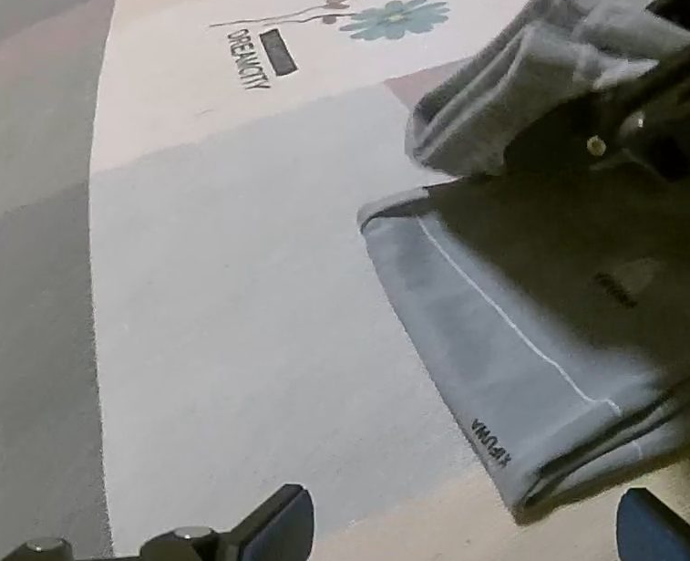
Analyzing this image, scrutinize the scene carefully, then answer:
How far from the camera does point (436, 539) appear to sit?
0.19 metres

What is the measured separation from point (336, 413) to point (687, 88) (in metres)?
0.15

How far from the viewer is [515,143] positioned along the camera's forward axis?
0.611 ft

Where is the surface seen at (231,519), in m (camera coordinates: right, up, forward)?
(-0.039, -0.076, 0.208)

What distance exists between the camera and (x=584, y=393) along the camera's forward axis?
20.4 centimetres

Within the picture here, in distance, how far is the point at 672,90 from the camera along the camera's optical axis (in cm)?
12.3

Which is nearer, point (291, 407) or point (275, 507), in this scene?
point (275, 507)

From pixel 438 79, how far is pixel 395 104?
0.03 metres

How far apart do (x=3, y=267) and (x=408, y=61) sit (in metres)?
0.26

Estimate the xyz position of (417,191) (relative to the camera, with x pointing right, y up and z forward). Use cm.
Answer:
(3.0, 3.8, 28.4)

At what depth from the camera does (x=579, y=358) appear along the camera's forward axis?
0.21 m

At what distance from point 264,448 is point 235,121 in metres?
0.21

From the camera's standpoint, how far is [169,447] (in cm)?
23.2

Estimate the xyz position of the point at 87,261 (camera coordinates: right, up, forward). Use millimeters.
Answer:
(-126, 11, 315)

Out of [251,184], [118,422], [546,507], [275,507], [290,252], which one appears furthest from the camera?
[251,184]

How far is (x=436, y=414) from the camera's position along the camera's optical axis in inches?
8.59

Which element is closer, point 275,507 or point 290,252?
point 275,507

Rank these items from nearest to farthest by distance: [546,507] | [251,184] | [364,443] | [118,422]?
[546,507] < [364,443] < [118,422] < [251,184]

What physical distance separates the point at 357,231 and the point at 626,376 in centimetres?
13.0

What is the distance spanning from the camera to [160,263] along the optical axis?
0.30 m

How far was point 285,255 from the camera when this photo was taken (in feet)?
0.94

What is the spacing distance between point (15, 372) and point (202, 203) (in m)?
0.12

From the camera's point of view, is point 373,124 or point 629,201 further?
point 373,124
